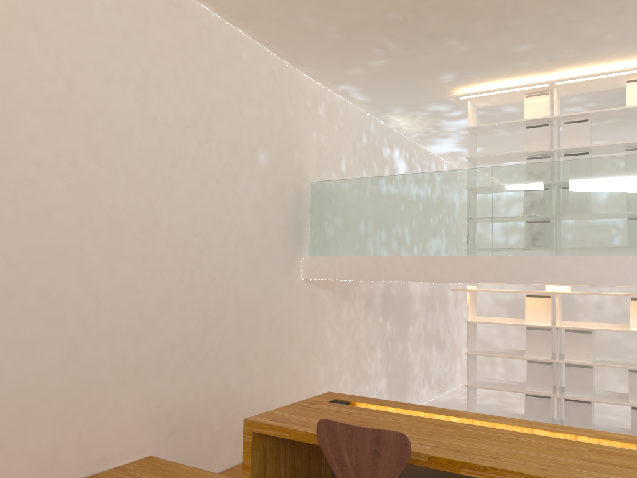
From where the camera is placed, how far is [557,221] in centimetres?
439

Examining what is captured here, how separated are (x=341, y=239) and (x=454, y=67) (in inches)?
77.9

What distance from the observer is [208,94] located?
4364 millimetres

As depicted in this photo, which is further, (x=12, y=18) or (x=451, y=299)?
(x=451, y=299)

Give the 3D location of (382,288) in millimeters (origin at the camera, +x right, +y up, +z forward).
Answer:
(820, -636, 7093)

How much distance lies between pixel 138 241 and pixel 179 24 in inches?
65.6

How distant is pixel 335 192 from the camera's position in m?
5.47

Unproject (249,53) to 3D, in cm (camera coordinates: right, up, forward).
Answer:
(-61, 162, 482)

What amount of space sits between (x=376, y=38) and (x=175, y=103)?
1.87 meters

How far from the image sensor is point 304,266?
17.9ft

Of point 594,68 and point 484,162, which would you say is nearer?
point 594,68

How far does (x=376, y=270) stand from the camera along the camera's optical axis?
506cm

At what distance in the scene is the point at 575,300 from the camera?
9036 millimetres

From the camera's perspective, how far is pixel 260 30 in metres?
4.71

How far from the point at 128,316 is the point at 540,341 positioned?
3.94 metres

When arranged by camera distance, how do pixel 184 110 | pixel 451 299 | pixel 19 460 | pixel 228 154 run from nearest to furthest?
pixel 19 460 < pixel 184 110 < pixel 228 154 < pixel 451 299

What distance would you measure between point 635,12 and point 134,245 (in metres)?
4.06

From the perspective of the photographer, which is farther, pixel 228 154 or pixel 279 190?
pixel 279 190

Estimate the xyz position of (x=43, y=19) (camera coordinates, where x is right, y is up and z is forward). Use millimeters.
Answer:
(-1587, 1267, 3187)

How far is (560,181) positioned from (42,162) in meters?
3.72

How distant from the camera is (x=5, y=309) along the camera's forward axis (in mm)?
2970

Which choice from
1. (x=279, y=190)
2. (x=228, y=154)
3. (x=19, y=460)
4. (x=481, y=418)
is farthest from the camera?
(x=279, y=190)

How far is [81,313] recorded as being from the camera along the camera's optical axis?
11.0 ft
